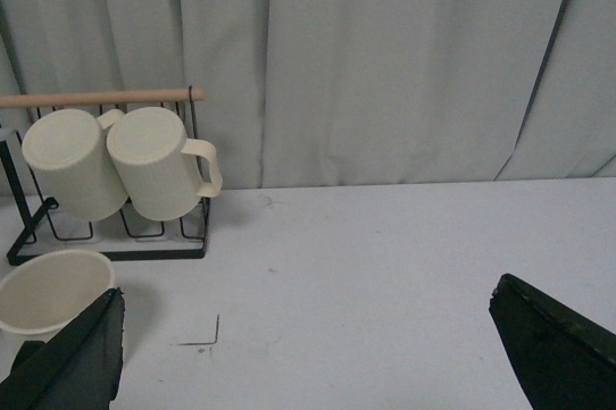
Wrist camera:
Looking through the camera, the cup at pixel (152,152) is about 41cm away.
The cup at pixel (152,152) has a width of 9cm.
